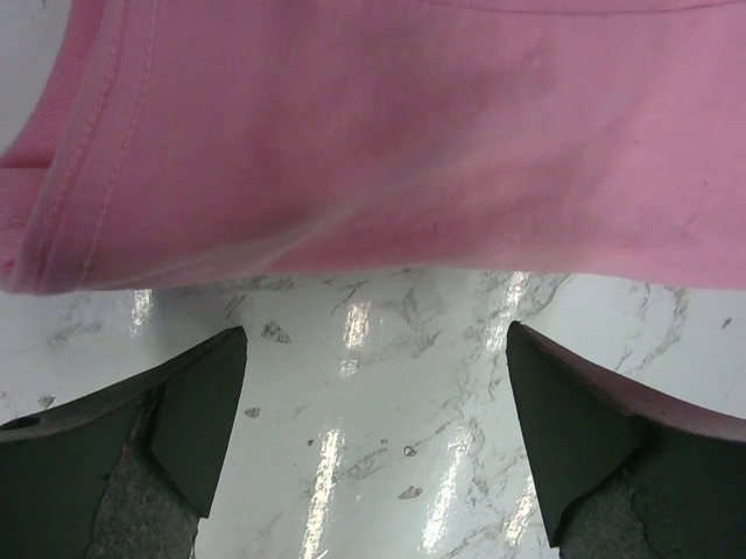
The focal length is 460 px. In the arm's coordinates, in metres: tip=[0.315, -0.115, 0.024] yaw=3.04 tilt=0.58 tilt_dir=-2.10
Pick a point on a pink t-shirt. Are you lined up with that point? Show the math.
Pink t-shirt: at (205, 140)
Where the gripper would land: (363, 317)
Error right in the picture ≈ -0.044 m
Error up in the picture ≈ 0.062 m
Picture right, in the arm's axes = (cos(yaw), sin(yaw)) = (cos(3.04), sin(3.04)) = (-0.995, 0.101)
Picture up, in the arm's axes = (-sin(yaw), cos(yaw)) = (-0.101, -0.995)
Move = error right × picture right + error up × picture up = -0.044 × (-0.995, 0.101) + 0.062 × (-0.101, -0.995) = (0.038, -0.066) m
New position = tip + move = (0.315, -0.115) + (0.038, -0.066) = (0.353, -0.181) m
Length of the move = √(0.038² + (-0.066)²) = 0.076 m
Lined up (within 0.02 m)? 0.076 ≥ 0.02, so no
